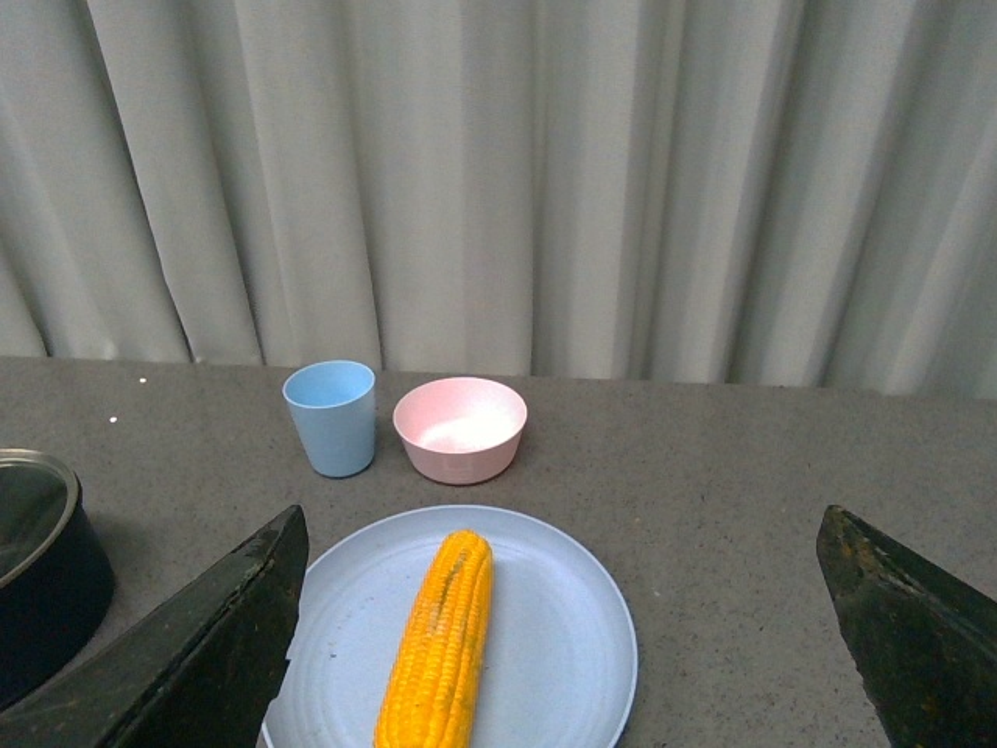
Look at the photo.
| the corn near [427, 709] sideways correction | Left 1.8 inches |
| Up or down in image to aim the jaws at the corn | Down |
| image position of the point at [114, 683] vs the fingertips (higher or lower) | Lower |
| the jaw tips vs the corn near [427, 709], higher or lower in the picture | Higher |
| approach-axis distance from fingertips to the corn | 4.4 inches |
